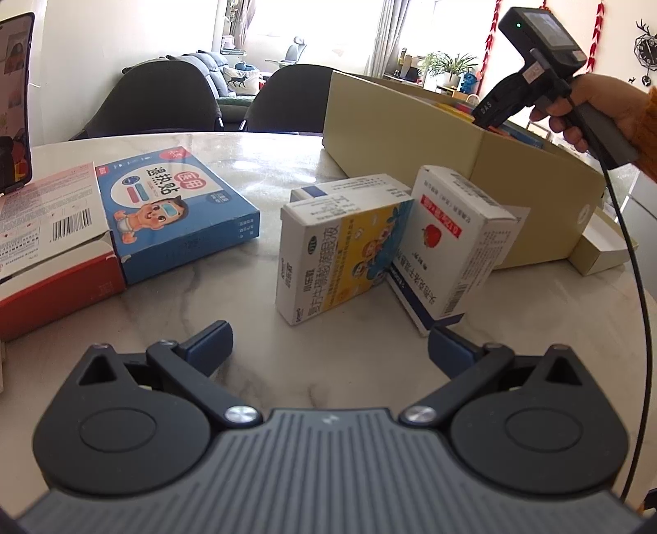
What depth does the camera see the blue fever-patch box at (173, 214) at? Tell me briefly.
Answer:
About 7.4 inches.
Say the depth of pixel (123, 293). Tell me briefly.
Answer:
The depth is 6.1 inches.
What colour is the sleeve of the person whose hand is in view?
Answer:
The sleeve is orange.
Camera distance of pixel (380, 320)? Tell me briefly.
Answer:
Depth: 7.2 inches.
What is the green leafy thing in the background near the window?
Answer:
A potted plant
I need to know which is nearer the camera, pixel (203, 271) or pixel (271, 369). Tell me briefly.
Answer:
Pixel (271, 369) sits closer.
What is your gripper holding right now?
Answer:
Nothing
